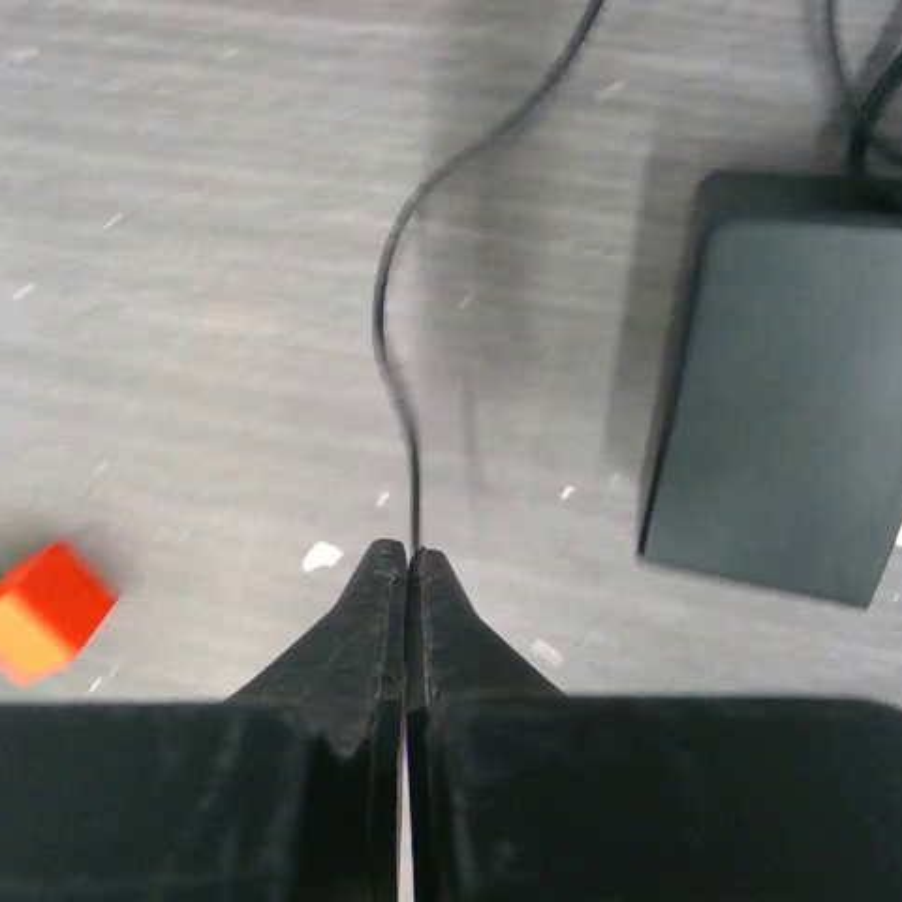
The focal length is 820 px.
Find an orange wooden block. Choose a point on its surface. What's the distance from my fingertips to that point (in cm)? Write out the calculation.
Where the fingertips would meet: pixel (408, 560), depth ≈ 14.9 cm
Orange wooden block: pixel (32, 621), depth ≈ 21.5 cm
Forward = object depth − fingertip depth = 21.5 − 14.9 = 6.6 cm
Right of the fingertips ≈ -10.1 cm
Down from the fingertips ≈ 2.4 cm
Straight-line distance = √(forward² + right² + down²) = √(6.6² + (-10.1)² + 2.4²) = 12.3 cm
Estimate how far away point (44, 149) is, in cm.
17.2
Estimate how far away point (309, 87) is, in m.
0.154
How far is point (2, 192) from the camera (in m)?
0.179
